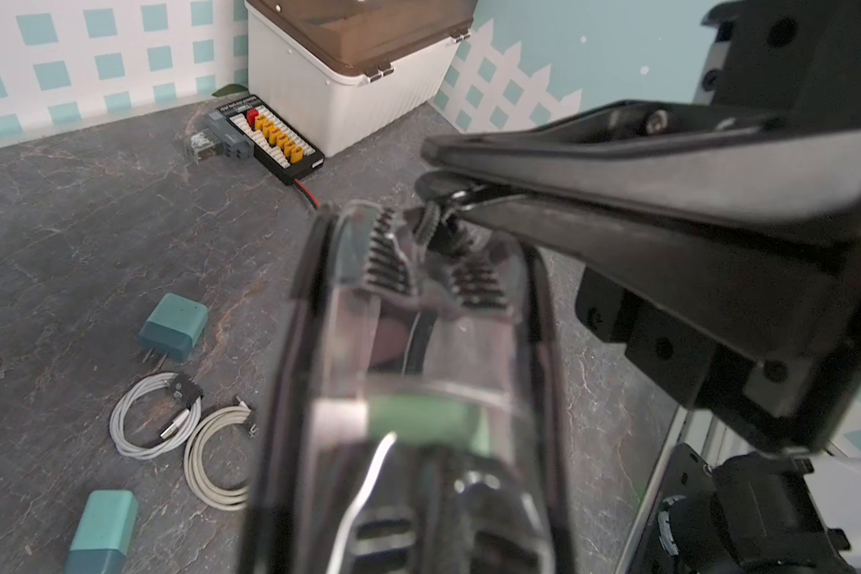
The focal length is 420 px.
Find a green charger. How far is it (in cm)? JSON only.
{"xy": [99, 546], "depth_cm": 26.3}
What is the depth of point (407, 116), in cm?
72.2
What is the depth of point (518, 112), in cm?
70.6
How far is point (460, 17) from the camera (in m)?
0.649
